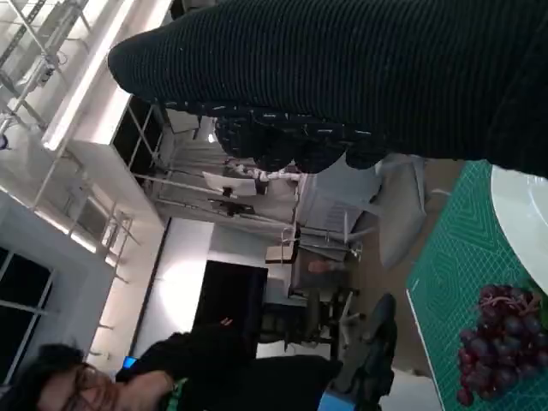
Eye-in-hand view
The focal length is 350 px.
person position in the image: (51, 377)
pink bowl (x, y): no pink bowl in this image
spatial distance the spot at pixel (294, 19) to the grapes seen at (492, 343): 43.1 cm
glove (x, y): (360, 77)
